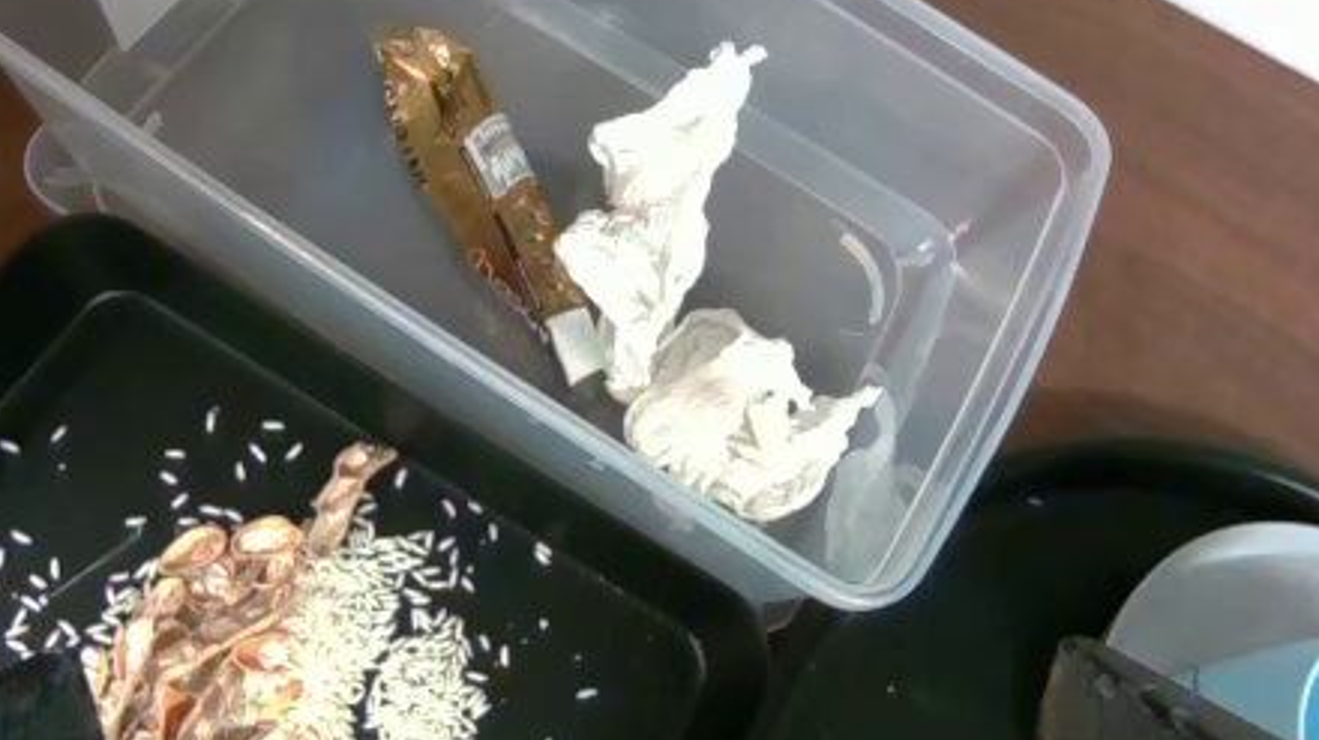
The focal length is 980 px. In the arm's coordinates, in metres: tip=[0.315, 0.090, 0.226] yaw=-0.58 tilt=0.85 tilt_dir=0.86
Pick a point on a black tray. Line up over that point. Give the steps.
Black tray: at (106, 340)
Where the gripper would land: (466, 732)
Offset right in the image ≈ -0.130 m
Offset up in the image ≈ 0.126 m
Image right, in the arm's axes = (cos(yaw), sin(yaw)) = (cos(-0.58), sin(-0.58)) = (0.836, -0.548)
Image up, in the arm's axes = (-sin(yaw), cos(yaw)) = (0.548, 0.836)
Move = offset right * image right + offset up * image up = -0.130 * (0.836, -0.548) + 0.126 * (0.548, 0.836) = (-0.040, 0.177) m
Target = tip + move = (0.315, 0.090) + (-0.040, 0.177) = (0.275, 0.267) m
Distance to move = sqrt((-0.040)^2 + 0.177^2) = 0.181 m
Already lined up (within 0.02 m)? 0.181 >= 0.02, so no
